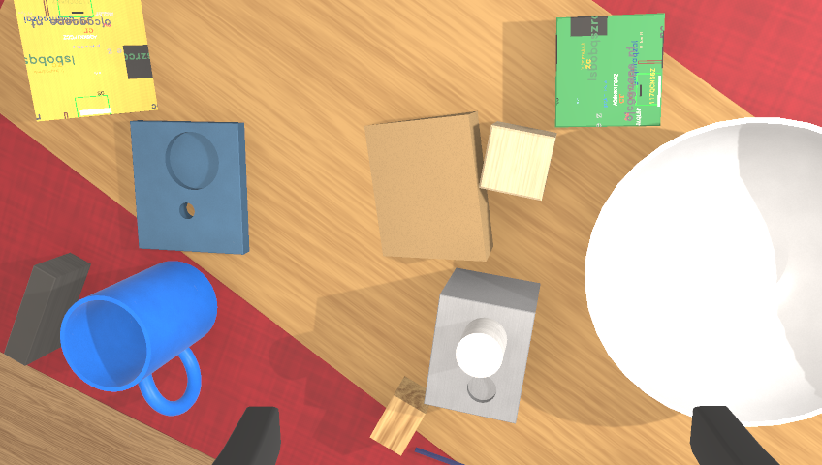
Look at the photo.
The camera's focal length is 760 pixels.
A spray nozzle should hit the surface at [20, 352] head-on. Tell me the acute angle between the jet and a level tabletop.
90 degrees
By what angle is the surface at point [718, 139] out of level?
59 degrees
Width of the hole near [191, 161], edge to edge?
4.2 centimeters
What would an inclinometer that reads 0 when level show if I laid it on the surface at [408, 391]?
90 degrees
